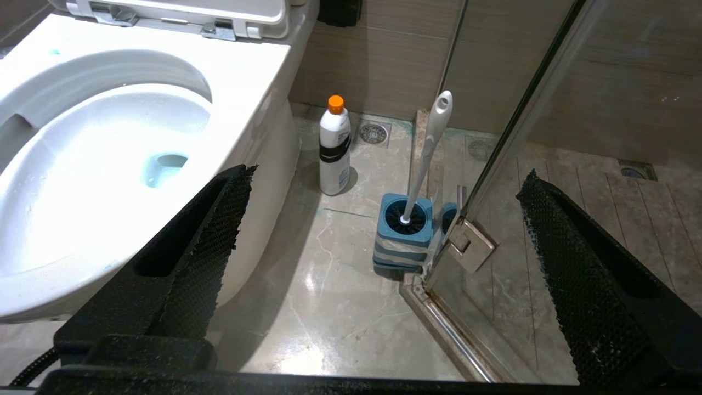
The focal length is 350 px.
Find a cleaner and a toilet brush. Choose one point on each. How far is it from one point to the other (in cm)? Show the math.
Cleaner: at (335, 125), depth ≈ 72.0 cm
Toilet brush: at (406, 226), depth ≈ 66.8 cm
Offset in the image plane ≈ 24.4 cm
Depth offset = 72.0 - 66.8 = 5.2 cm
Distance = sqrt(offset in the image plane^2 + depth offset^2) = sqrt(24.4^2 + 5.2^2) = 24.9 cm
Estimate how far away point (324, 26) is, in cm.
87.0
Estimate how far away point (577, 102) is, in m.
0.288
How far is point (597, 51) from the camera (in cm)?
26.0
